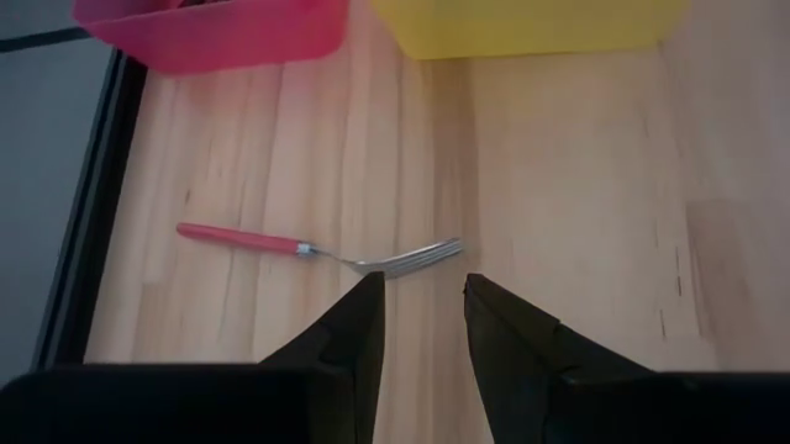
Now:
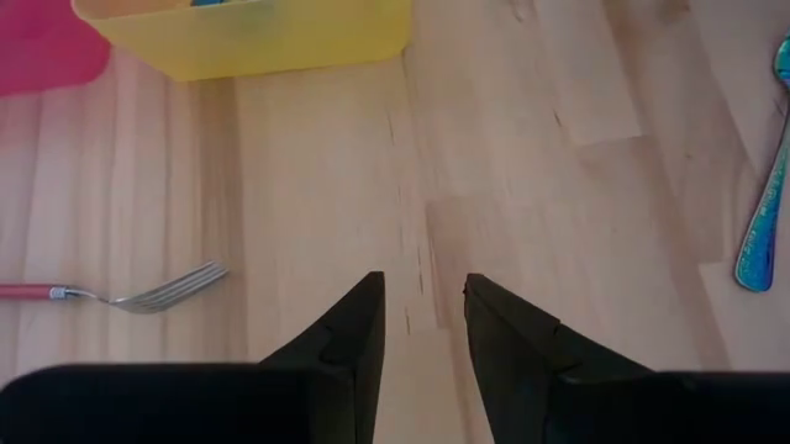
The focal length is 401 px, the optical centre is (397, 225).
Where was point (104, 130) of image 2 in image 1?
[338, 101]
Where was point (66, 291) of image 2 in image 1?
[310, 248]
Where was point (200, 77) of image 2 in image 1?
[438, 55]
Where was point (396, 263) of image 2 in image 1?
[650, 261]
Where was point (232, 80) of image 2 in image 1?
[468, 61]
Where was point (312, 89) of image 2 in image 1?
[554, 74]
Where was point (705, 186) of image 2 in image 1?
out of view
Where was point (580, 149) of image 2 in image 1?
out of view
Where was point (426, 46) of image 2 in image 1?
[687, 35]
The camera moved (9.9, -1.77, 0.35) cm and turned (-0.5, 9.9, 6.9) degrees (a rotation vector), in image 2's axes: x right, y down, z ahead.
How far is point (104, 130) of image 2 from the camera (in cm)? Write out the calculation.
Same point in image 1: (338, 101)
Lens distortion: small
With the camera's turn undone = (338, 101) rotated by (0.5, -9.9, -6.9) degrees = (249, 104)
Parallax in x = 249 - 104 = 145 px
Pixels from centre = 249 - 397 = -148 px
Depth = (focal length * move right - pixels from centre * move ahead) / parallax = (401 * 9.9 - (-148) * 0.35) / 145 = (3969.9 - (-51.8)) / 145 = 4021.7 / 145 = 27.7 cm
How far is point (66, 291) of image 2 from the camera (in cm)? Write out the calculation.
Same point in image 1: (310, 248)
Lens distortion: small
With the camera's turn undone = (310, 248) rotated by (0.5, -9.9, -6.9) degrees = (238, 261)
Parallax in x = 238 - 66 = 172 px
Pixels from centre = 238 - 397 = -159 px
Depth = (focal length * move right - pixels from centre * move ahead) / parallax = (401 * 9.9 - (-159) * 0.35) / 172 = (3969.9 - (-55.65)) / 172 = 4025.55 / 172 = 23.4 cm
